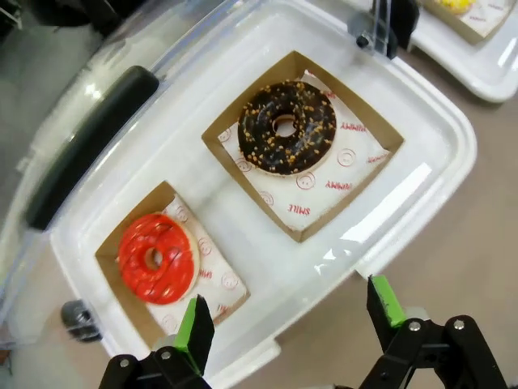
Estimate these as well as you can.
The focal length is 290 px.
If the image is revealed gradually from the bottom up, which of the chocolate donut at pixel [297, 101] or the red donut at pixel [163, 283] appears first?
A) the red donut
B) the chocolate donut
Answer: A) the red donut
Suppose each object is pasted where the other one was. Is the chocolate donut at pixel [297, 101] now to the right or left of the red donut at pixel [163, 283]?
A) left
B) right
Answer: A) left
Explaining to a person looking back at the camera: is the red donut at pixel [163, 283] on their right or left relative to the chocolate donut at pixel [297, 101]?
A) right
B) left
Answer: A) right
